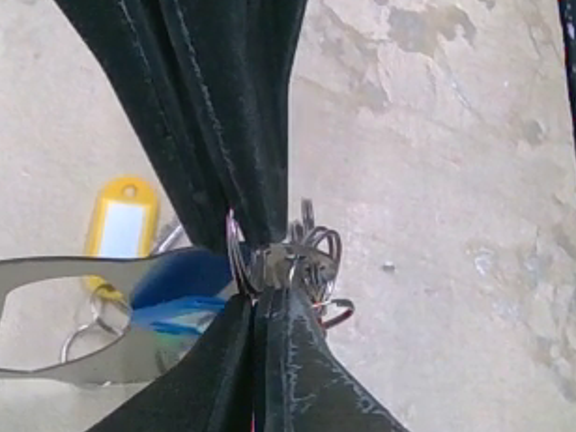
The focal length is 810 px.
[request] Range to the spot at pixel x=66, y=174?
(a) 602 mm
(b) 2309 mm
(c) 307 mm
(d) 1179 mm
[reply] c
[request] Range to the spot at pixel x=376, y=14?
(a) 191 mm
(b) 380 mm
[reply] b
[request] Range to the spot at pixel x=290, y=0?
(a) 136 mm
(b) 68 mm
(c) 271 mm
(d) 34 mm
[reply] a
[request] Range to the spot at pixel x=49, y=416?
(a) 131 mm
(b) 274 mm
(c) 576 mm
(d) 1209 mm
[reply] b
[request] Range to the spot at pixel x=238, y=374?
(a) 233 mm
(b) 106 mm
[reply] b
[request] Range to the spot at pixel x=335, y=101?
(a) 174 mm
(b) 355 mm
[reply] b
